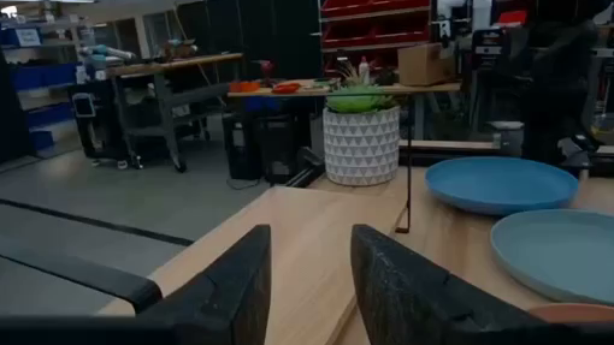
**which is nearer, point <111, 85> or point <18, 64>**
Point <111, 85>.

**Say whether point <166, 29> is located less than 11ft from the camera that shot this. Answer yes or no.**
No.

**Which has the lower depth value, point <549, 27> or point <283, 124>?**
Point <549, 27>.

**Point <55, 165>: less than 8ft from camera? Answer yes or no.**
No.

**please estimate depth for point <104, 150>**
13ft.

